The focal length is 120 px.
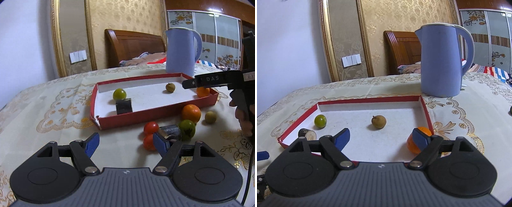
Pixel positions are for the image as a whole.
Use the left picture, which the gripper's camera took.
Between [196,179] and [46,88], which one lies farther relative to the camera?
[46,88]

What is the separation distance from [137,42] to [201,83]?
164.6 centimetres

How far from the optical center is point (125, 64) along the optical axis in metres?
1.22

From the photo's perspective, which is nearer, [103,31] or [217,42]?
[103,31]

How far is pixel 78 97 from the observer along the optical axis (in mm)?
366

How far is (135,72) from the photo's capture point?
0.57 meters

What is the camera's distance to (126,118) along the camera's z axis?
21.4cm

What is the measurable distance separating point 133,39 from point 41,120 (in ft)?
5.24

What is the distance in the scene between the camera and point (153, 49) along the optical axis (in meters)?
1.97

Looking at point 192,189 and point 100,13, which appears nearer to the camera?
point 192,189

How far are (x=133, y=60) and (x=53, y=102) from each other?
1109 millimetres

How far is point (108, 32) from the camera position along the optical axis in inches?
44.66

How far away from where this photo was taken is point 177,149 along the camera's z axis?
3.15 inches

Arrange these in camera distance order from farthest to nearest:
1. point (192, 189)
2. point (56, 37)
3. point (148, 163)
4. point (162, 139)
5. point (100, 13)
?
1. point (100, 13)
2. point (56, 37)
3. point (148, 163)
4. point (162, 139)
5. point (192, 189)

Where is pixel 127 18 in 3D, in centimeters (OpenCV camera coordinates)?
(1.4, -127.4, 138.8)

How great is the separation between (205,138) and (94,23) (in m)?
1.33

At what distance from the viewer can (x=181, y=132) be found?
17.3 centimetres

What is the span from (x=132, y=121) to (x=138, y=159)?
79 millimetres

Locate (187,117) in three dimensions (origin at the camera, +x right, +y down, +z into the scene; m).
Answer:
(0.119, 0.022, 0.208)

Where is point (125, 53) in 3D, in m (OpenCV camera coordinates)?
(-0.007, -0.645, 1.354)

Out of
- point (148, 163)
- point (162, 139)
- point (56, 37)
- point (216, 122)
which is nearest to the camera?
point (162, 139)

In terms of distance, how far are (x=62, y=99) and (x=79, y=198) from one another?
0.39m

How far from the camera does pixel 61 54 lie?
0.79m
